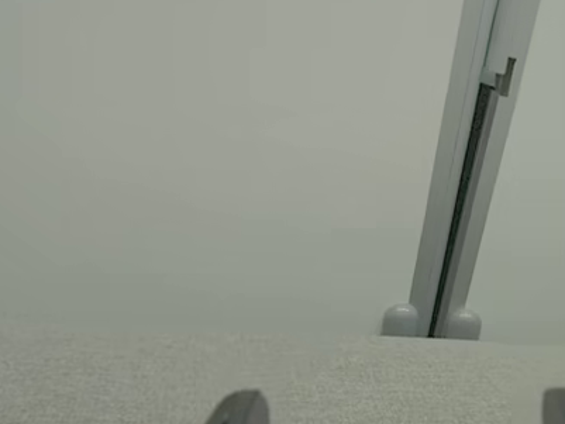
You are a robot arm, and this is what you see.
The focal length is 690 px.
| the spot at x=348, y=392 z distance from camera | 333mm |
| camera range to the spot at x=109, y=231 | 697mm |
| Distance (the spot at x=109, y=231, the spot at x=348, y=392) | 415mm |
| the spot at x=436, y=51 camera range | 648mm |
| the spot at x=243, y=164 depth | 679mm |
